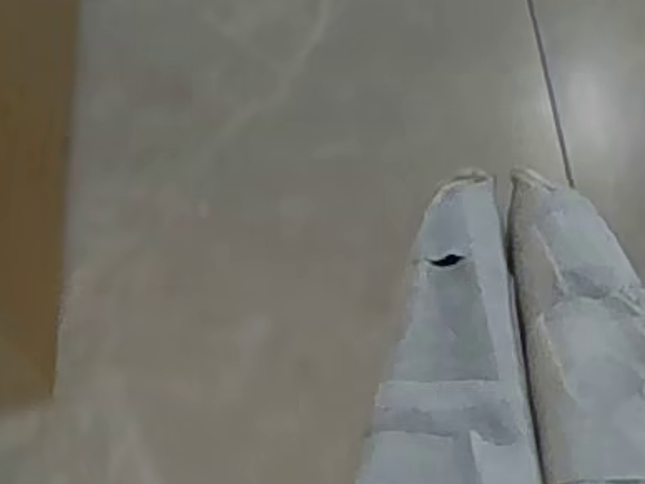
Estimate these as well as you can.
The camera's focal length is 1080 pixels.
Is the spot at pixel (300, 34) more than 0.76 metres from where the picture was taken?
Yes
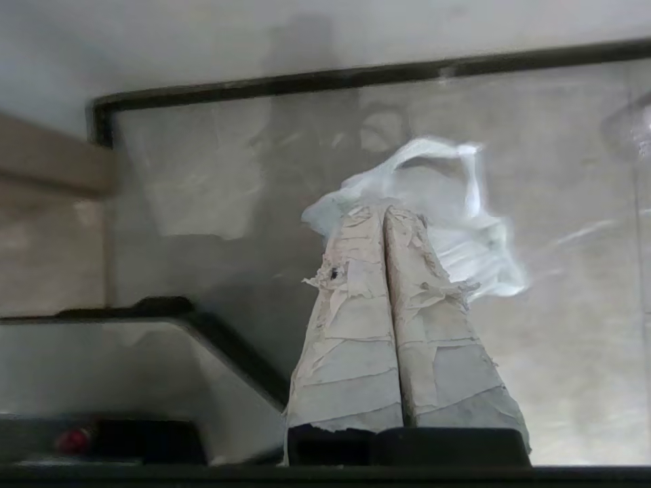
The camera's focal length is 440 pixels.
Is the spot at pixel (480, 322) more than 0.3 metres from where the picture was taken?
Yes
